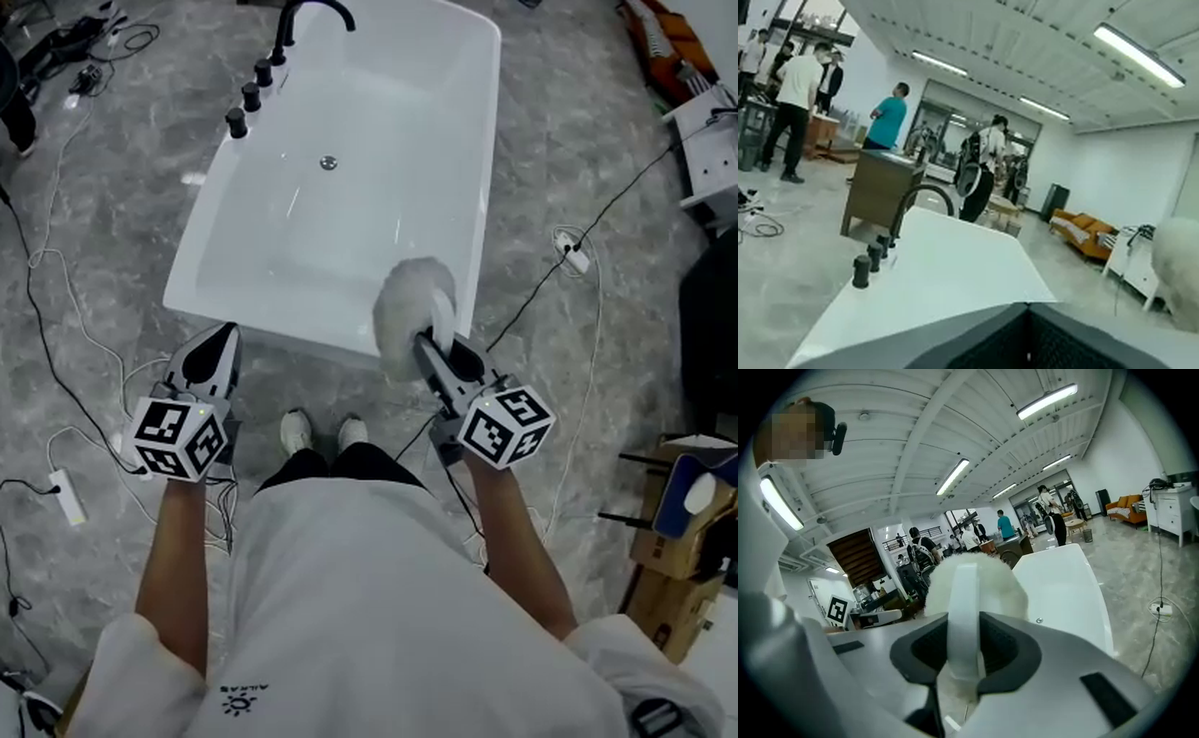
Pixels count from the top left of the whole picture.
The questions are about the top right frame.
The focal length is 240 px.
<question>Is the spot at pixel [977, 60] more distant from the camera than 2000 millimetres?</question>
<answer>yes</answer>
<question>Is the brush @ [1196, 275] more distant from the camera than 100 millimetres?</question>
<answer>yes</answer>
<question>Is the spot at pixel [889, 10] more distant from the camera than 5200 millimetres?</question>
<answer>no</answer>
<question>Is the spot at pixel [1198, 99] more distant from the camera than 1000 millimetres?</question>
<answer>yes</answer>
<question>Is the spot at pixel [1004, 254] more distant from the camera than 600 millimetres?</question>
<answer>yes</answer>
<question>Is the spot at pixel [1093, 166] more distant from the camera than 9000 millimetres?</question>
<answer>no</answer>
